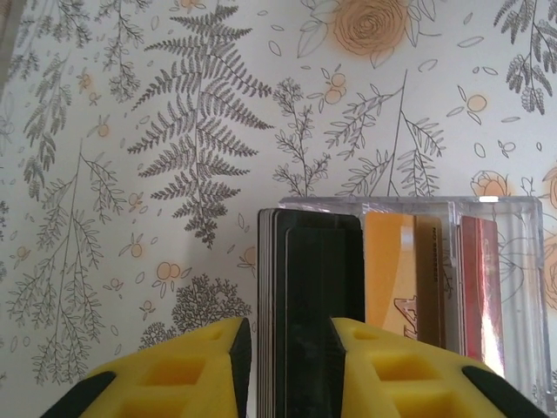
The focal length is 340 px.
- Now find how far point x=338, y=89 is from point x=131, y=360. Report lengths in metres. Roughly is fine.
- Approximately 0.18 m
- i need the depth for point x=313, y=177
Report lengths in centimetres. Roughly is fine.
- Approximately 20 cm
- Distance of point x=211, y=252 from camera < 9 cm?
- No
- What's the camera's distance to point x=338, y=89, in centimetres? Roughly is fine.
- Approximately 20 cm
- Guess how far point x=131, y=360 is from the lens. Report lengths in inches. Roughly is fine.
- Approximately 3 in
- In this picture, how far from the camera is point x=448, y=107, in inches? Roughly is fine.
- Approximately 7 in
